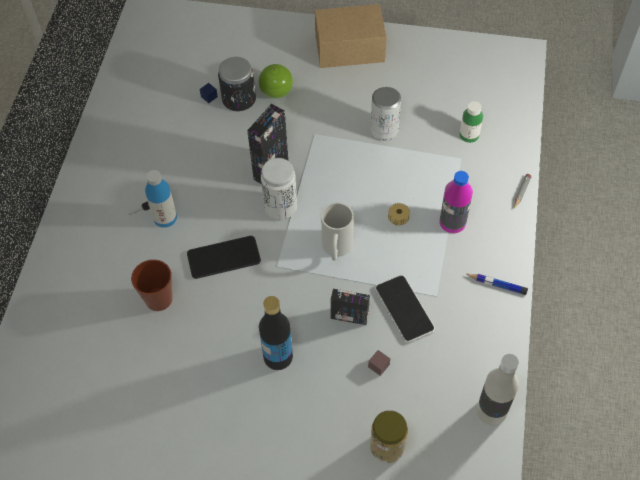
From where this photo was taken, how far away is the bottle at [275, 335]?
The depth is 177 cm.
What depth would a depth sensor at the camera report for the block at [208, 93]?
I'd estimate 225 cm.
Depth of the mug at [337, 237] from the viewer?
Approximately 195 cm.
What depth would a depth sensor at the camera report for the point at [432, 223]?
Around 208 cm.
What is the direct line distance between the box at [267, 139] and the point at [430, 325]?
About 52 cm apart.
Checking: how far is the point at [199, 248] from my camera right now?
204 cm from the camera.
